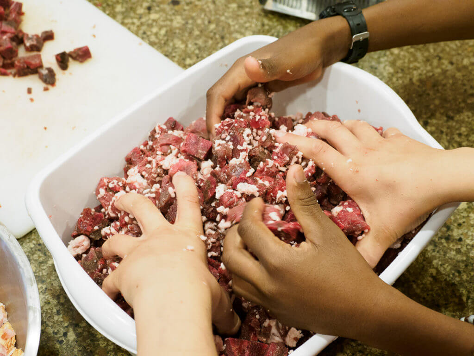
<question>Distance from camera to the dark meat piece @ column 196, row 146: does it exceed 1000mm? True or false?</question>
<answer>False.</answer>
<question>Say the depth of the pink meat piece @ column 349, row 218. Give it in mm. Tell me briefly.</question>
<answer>Its depth is about 523mm.</answer>
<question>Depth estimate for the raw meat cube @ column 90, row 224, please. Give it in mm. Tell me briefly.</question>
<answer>The depth is 558mm.</answer>
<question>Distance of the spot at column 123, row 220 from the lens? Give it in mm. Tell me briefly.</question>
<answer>Roughly 544mm from the viewpoint.</answer>
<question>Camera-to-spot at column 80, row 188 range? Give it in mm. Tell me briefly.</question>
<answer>That's 569mm.</answer>
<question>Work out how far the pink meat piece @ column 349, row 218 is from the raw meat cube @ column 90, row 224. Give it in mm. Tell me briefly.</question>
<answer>225mm</answer>
